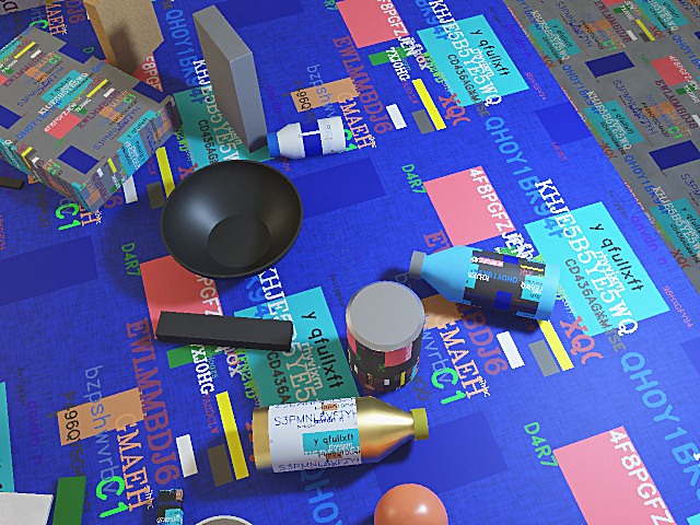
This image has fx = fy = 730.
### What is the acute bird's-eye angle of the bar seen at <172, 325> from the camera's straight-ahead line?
81°

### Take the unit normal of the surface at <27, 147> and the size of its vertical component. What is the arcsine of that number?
90°

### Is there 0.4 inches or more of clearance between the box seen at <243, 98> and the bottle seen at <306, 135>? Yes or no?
no

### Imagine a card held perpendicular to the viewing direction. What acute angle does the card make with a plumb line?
59°

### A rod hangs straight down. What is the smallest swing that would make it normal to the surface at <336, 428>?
11°

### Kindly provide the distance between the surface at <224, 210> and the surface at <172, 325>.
6.3 inches

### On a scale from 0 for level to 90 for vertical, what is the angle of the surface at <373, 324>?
0°

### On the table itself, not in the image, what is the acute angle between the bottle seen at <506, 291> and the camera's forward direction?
72°

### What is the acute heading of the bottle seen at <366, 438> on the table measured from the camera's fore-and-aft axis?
88°

